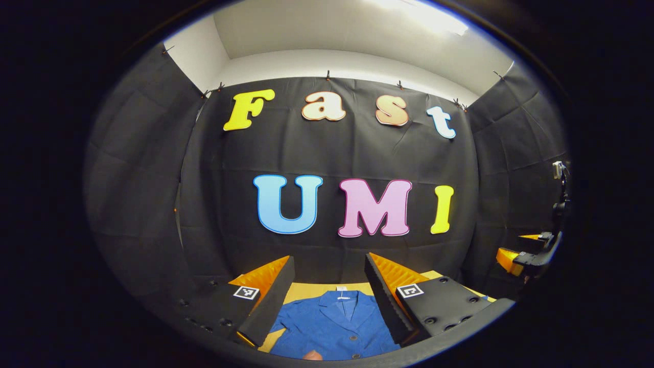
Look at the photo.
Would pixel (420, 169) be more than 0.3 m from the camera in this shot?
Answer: yes
